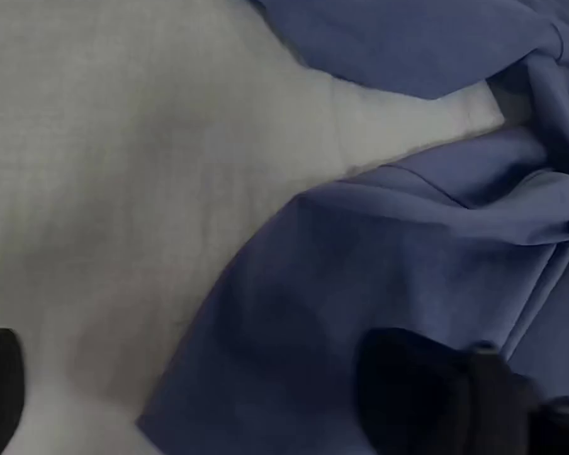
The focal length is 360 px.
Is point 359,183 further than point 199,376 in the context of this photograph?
Yes

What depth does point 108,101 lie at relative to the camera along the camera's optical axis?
11.8 centimetres

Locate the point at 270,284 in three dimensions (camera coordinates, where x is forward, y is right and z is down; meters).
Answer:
(0.117, -0.004, 0.019)

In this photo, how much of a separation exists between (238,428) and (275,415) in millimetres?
13

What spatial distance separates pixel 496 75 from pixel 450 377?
176 mm

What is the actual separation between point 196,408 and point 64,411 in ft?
0.144

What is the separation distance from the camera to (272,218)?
0.125 meters

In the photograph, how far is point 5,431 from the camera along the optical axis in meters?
0.062

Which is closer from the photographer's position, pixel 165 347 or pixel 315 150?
pixel 165 347

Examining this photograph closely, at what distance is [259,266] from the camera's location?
119 mm

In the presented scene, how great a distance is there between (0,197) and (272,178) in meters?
0.101

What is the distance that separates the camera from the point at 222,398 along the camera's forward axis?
0.356ft

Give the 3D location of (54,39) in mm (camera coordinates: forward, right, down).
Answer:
(118, -98, -82)

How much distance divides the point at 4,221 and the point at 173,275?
6.6 centimetres

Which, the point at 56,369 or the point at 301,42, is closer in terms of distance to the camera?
the point at 56,369

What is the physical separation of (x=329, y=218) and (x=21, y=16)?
0.547 ft

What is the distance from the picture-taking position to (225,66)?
134 millimetres

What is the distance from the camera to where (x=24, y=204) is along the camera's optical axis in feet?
0.341

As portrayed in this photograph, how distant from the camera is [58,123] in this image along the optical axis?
0.112 meters

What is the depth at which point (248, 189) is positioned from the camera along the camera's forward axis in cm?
12.5

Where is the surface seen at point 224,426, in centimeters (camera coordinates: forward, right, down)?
(10.6, -1.5, 6.5)
